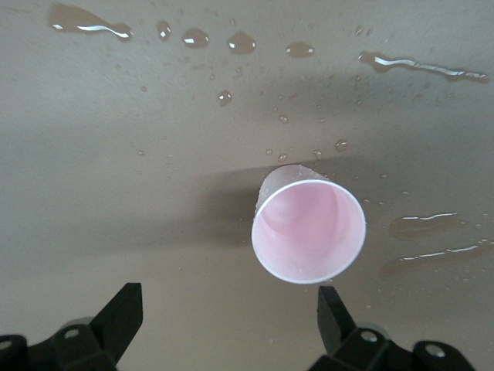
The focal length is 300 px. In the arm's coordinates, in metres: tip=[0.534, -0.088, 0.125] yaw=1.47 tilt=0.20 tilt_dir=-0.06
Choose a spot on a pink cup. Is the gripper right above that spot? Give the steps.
Pink cup: at (309, 222)
Where the gripper would land: (237, 216)
Offset right in the picture ~ 0.066 m
Offset up in the picture ~ -0.001 m
Picture right, in the arm's axes = (cos(yaw), sin(yaw)) = (cos(1.47), sin(1.47)) = (0.101, 0.995)
Picture up, in the arm's axes = (-sin(yaw), cos(yaw)) = (-0.995, 0.101)
Move = offset right * picture right + offset up * picture up = 0.066 * (0.101, 0.995) + (-0.001) * (-0.995, 0.101) = (0.008, 0.066) m
Goal = tip + move = (0.534, -0.088) + (0.008, 0.066) = (0.542, -0.022) m
Length of the move = sqrt(0.008**2 + 0.066**2) = 0.066 m
Lined up (within 0.02 m)? 0.066 >= 0.02, so no
